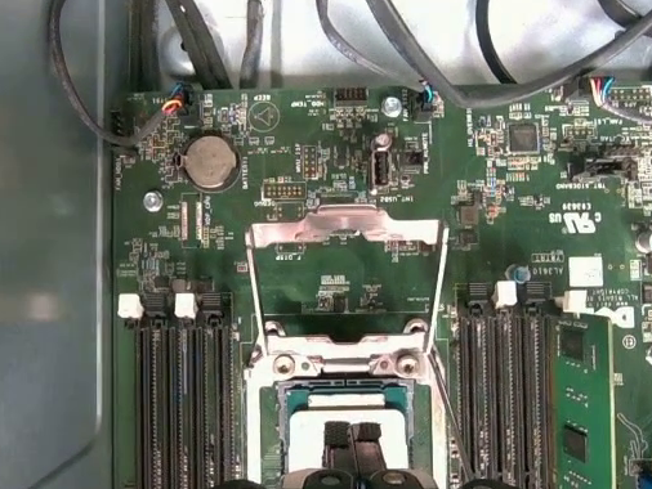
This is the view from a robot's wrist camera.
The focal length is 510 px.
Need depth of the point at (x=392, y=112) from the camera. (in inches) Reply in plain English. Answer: Somewhere near 7.9 inches.
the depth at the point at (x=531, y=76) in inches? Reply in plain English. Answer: I'd estimate 8.5 inches.
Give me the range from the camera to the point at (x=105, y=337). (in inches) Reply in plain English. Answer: 7.6 inches.
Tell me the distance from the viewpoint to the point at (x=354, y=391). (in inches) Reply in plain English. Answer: Maybe 7.5 inches.
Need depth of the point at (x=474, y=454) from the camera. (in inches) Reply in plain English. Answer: I'd estimate 7.6 inches.
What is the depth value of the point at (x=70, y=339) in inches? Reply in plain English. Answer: The camera is 6.8 inches from the point at (x=70, y=339).
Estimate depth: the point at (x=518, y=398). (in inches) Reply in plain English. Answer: About 7.6 inches from the camera.
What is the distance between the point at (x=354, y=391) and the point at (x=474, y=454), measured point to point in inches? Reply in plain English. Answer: Around 2.1 inches, point to point.
